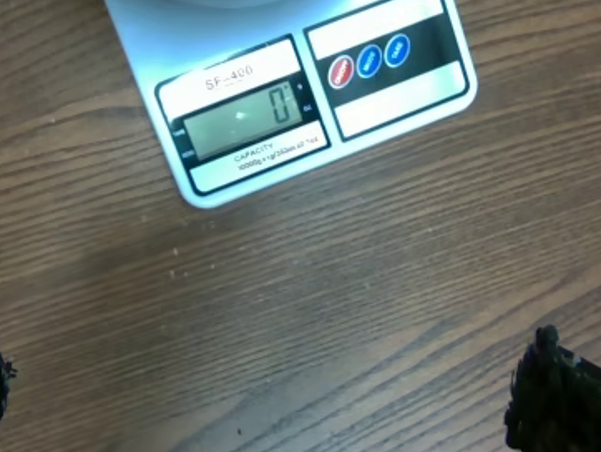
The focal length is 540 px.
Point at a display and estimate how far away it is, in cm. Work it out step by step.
Pixel: (261, 113)
Edges: (191, 140), (295, 100)
Size in pixels = √((295 − 191)² + (140 − 100)²) = 111 px
Physical size ≈ 5.1 cm
Depth = focal length × physical size ÷ size in pixels = 540 × 5.1 ÷ 111 = 24.8 cm
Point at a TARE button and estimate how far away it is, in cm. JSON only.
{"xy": [397, 49], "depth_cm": 25.3}
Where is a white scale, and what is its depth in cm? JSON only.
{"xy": [294, 68], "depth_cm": 24.9}
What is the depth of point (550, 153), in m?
0.28
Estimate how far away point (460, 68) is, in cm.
25.7
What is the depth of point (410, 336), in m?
0.28
